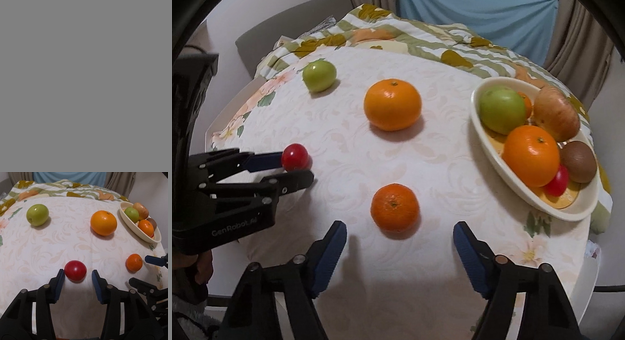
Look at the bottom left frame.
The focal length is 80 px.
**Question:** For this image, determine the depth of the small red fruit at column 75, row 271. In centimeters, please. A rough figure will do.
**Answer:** 10 centimeters

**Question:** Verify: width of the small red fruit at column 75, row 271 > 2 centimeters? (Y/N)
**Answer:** Y

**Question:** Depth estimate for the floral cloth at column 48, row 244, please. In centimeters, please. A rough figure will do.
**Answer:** 15 centimeters

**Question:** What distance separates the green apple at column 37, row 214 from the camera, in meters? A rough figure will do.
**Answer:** 0.14 meters

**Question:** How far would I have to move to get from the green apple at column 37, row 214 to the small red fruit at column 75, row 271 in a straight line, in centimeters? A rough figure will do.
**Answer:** 13 centimeters

